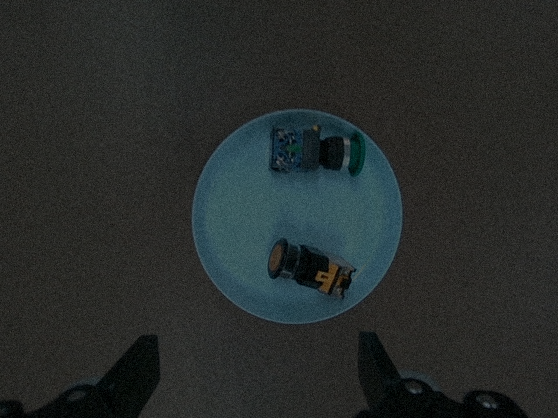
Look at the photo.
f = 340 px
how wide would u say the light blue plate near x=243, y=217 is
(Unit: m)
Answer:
About 0.184 meters.
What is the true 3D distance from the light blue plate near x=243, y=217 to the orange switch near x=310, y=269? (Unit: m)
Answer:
About 0.075 meters.
